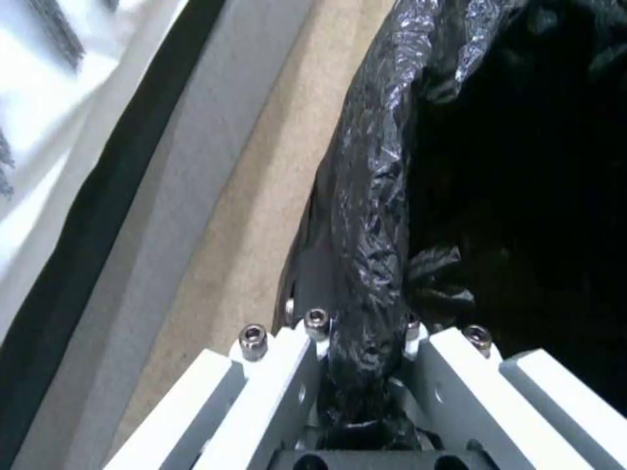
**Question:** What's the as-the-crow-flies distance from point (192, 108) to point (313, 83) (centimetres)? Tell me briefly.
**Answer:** The 3D distance between point (192, 108) and point (313, 83) comes to 28.0 cm.

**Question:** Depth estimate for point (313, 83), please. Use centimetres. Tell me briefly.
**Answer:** The distance between the lens and point (313, 83) is 67.1 cm.

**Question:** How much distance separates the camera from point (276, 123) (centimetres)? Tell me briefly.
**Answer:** The depth of point (276, 123) is 65.0 cm.

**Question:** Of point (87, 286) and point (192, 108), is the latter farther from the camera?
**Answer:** yes

